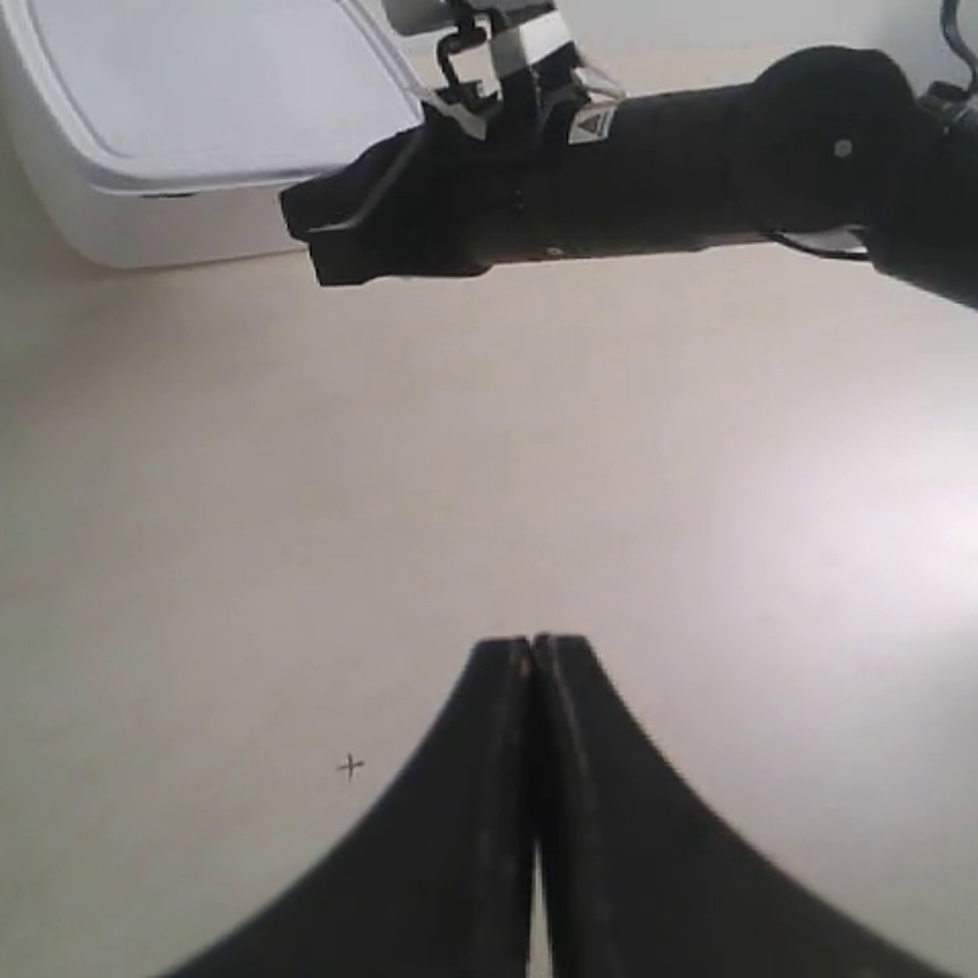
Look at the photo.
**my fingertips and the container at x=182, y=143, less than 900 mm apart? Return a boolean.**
True

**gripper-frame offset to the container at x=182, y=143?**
Left: 147 mm; up: 41 mm; forward: 350 mm

